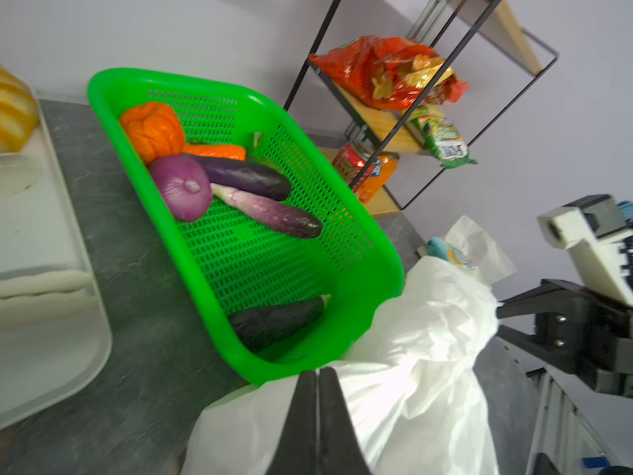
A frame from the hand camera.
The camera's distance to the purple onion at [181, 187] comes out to 291 mm.
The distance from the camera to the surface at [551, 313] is 252 mm.
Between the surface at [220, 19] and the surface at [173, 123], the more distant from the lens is the surface at [220, 19].
